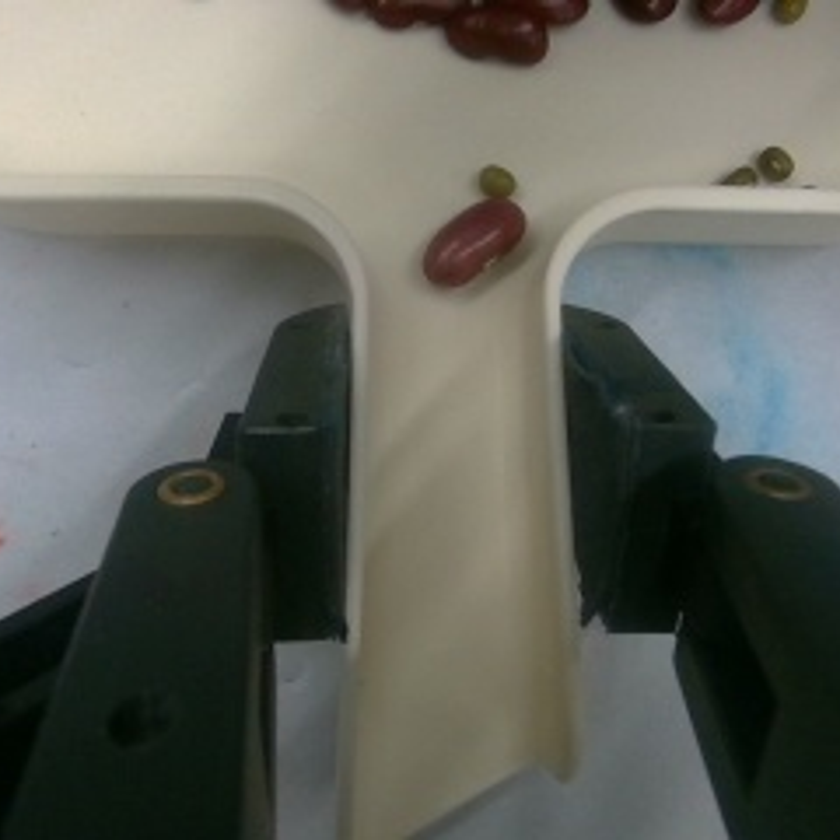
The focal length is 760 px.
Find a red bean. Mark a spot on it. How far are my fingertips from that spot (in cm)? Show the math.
Where the fingertips would meet: pixel (440, 387), depth ≈ 10.8 cm
Red bean: pixel (481, 236), depth ≈ 10.4 cm
Forward = object depth - fingertip depth = 10.4 - 10.8 = -0.4 cm
Right of the fingertips ≈ 0.6 cm
Down from the fingertips ≈ -2.1 cm
Distance = sqrt(forward^2 + right^2 + down^2) = sqrt((-0.4)^2 + 0.6^2 + (-2.1)^2) = 2.2 cm
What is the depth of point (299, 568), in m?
0.077
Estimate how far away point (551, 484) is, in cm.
9.5
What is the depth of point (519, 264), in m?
0.108
